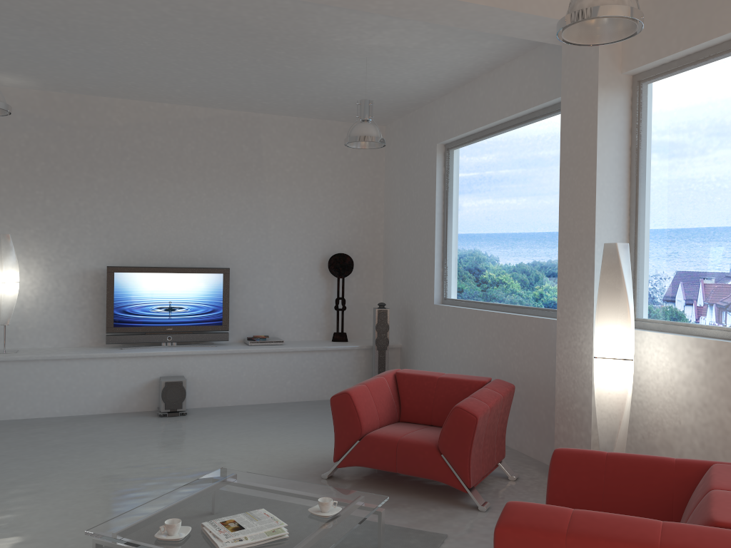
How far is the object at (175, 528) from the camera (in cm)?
304.2
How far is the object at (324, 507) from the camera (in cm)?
335.7
